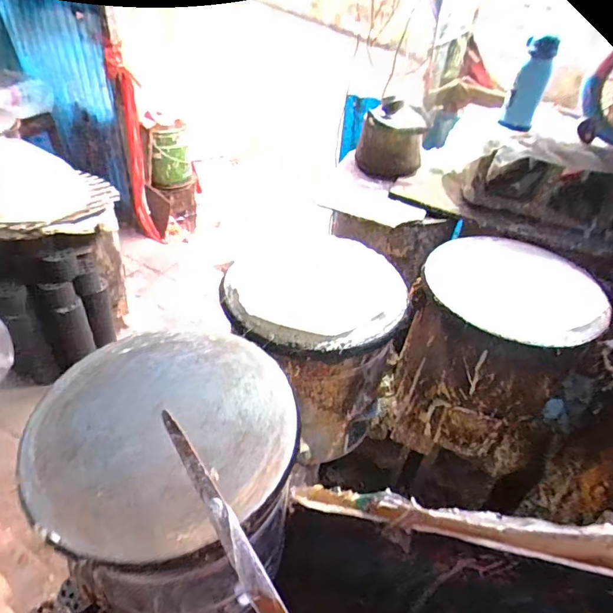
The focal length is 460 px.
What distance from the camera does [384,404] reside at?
1248 mm

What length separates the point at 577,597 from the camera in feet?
2.49

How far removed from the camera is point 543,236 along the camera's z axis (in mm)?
1185

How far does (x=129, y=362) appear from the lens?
74.2 cm

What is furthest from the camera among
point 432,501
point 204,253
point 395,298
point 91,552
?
point 204,253

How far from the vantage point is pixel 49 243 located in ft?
4.72

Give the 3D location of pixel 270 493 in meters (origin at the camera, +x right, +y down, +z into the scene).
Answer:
(-0.048, 0.249, 0.609)

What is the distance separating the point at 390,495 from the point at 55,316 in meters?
1.39

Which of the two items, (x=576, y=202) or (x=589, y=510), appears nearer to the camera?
(x=589, y=510)

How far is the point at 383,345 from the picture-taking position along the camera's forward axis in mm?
911

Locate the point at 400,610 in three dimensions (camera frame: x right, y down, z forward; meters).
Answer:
(0.277, 0.895, 1.345)

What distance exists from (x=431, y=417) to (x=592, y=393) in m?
0.38

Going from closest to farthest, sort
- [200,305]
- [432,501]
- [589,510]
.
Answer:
1. [589,510]
2. [432,501]
3. [200,305]

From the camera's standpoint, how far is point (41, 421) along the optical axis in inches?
25.86

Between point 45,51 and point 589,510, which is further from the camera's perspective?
point 45,51

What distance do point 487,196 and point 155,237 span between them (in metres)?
1.90

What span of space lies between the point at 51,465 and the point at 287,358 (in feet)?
1.33

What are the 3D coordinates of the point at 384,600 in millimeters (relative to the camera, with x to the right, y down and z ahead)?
(235, 883, 1372)

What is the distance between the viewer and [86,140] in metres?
2.41

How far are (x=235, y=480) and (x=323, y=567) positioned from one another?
3.537 feet

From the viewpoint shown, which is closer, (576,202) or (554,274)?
(554,274)

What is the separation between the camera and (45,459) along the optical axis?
2.017ft

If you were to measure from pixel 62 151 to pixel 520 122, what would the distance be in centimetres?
240.2
